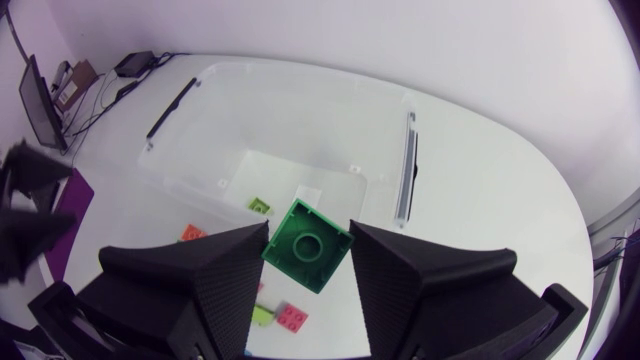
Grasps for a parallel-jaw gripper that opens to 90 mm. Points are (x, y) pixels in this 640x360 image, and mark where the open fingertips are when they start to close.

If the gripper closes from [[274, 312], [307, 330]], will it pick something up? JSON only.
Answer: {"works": true}

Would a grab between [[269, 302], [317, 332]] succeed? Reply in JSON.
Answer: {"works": true}

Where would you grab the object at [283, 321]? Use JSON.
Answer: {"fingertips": [[277, 307], [309, 327]]}

